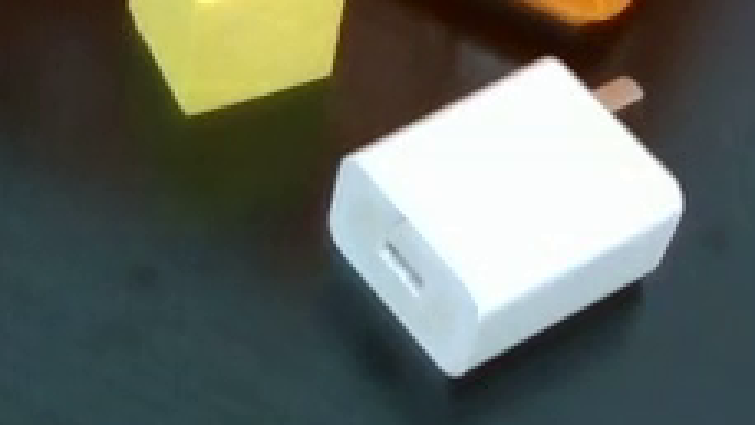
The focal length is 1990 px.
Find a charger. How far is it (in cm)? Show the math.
Location: (512, 209)
Opposite edges: (366, 284), (641, 147)
Size in the image = √((641 − 366)² + (284 − 147)²) = 307 px
True size ≈ 6.2 cm
Depth = focal length × true size / size in the image = 1990 × 6.2 / 307 = 40.2 cm
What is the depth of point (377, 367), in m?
0.418
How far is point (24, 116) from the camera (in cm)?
44.8
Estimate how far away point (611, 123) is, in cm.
41.6
